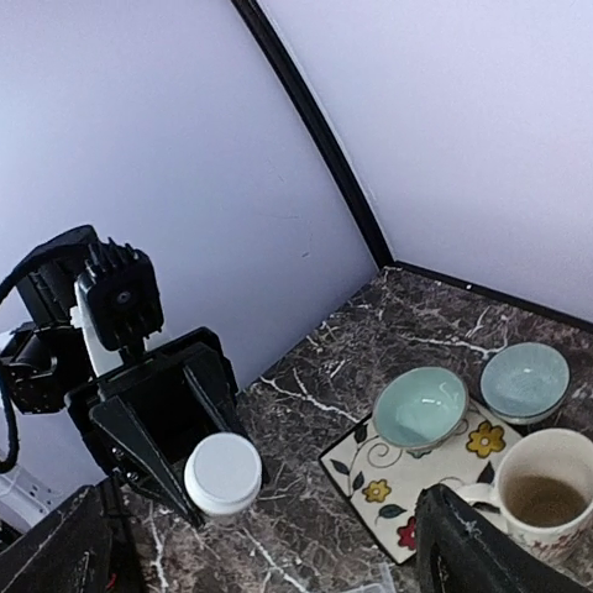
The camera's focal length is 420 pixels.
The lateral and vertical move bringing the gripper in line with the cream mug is 28 centimeters right and 23 centimeters down.
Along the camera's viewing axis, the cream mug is 33 centimeters out.
